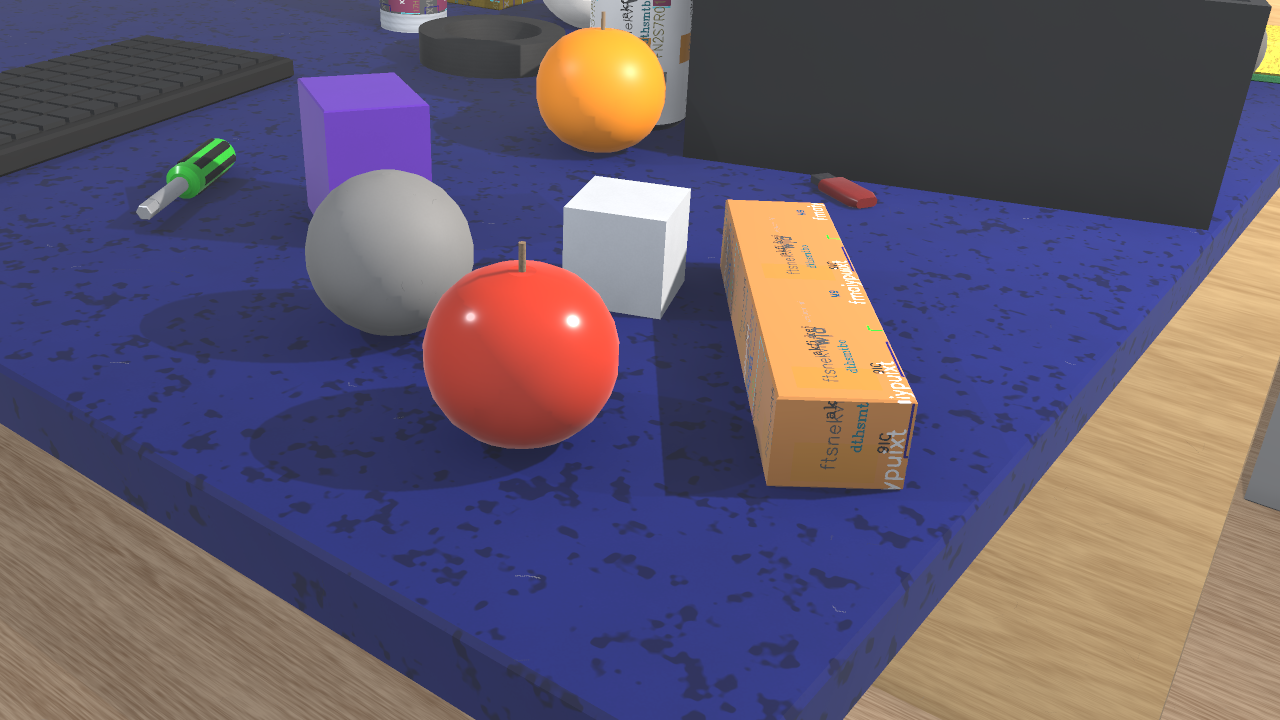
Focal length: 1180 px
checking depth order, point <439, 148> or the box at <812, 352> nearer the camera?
box at <812, 352>

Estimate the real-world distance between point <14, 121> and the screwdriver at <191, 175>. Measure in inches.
5.6

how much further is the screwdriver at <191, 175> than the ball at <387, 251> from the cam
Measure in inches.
6.4

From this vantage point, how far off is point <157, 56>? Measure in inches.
32.0

